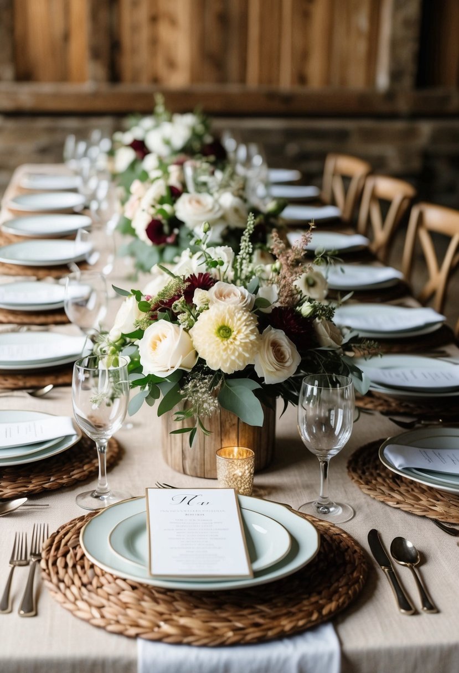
Is the wine glass at (100, 416) more than 0.09 meters wide, edge to edge? Reply YES or NO.
=> NO.
Seen from the camera, which is farther off, the wooden vase at (215, 441) or the menu card at (196, 533)?
=> wooden vase
Length of the wooden vase at (215, 441) (longest side) (m)?
=> 0.15
Tell me if the menu card at (196, 533) would slide into a 0.047 meters opening without touching the sides. Reply YES or NO.
=> NO.
